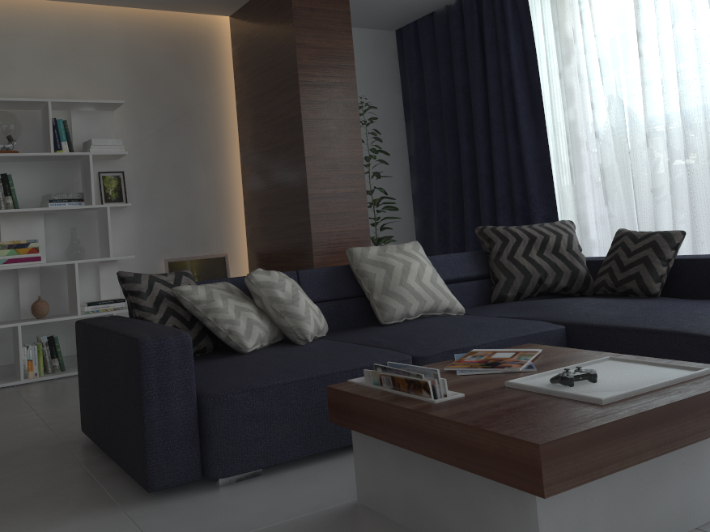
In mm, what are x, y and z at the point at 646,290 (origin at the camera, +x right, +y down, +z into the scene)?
(1419, 113, 3564)

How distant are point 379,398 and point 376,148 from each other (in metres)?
4.51

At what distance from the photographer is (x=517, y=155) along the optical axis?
17.3 ft

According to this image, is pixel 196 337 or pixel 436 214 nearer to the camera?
pixel 196 337

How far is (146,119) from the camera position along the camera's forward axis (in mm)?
5211

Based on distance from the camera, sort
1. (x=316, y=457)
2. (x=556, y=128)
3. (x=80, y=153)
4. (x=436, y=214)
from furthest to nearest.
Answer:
1. (x=436, y=214)
2. (x=556, y=128)
3. (x=80, y=153)
4. (x=316, y=457)

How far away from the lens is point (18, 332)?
4.49 meters

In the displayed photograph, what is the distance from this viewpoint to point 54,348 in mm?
4692

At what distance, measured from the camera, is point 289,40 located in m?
4.64

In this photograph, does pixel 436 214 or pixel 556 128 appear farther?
pixel 436 214

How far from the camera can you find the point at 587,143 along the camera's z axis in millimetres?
4781

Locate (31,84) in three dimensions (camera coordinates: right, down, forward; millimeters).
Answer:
(-2239, -1249, 4786)

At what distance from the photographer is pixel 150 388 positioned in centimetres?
223

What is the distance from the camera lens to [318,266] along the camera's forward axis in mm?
4658

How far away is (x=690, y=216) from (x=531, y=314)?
145 cm

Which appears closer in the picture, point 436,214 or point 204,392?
point 204,392

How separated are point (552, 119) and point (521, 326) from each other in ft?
7.74

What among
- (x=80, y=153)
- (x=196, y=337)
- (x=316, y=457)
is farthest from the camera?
(x=80, y=153)

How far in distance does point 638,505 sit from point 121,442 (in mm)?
1643

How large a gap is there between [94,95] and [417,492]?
4148 mm

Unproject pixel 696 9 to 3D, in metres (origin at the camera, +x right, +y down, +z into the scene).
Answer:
(1.97, -1.47, 4.04)

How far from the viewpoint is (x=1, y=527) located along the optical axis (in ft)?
7.05

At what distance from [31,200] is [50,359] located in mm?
1083
